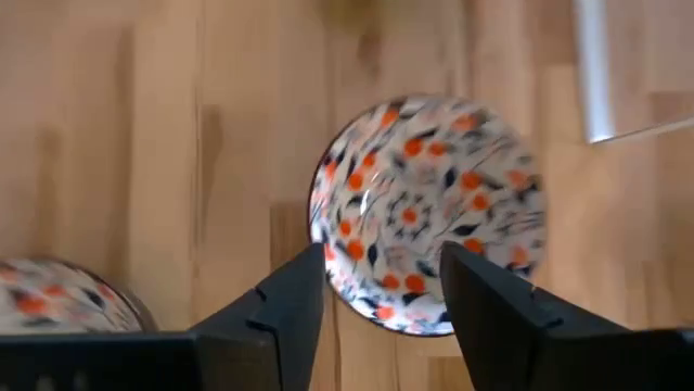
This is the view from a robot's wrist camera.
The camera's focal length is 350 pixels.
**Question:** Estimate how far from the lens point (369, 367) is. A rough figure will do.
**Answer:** 0.22 m

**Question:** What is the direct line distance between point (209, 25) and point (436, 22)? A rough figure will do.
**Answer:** 0.15 m

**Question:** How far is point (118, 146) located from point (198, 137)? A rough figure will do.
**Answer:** 0.05 m

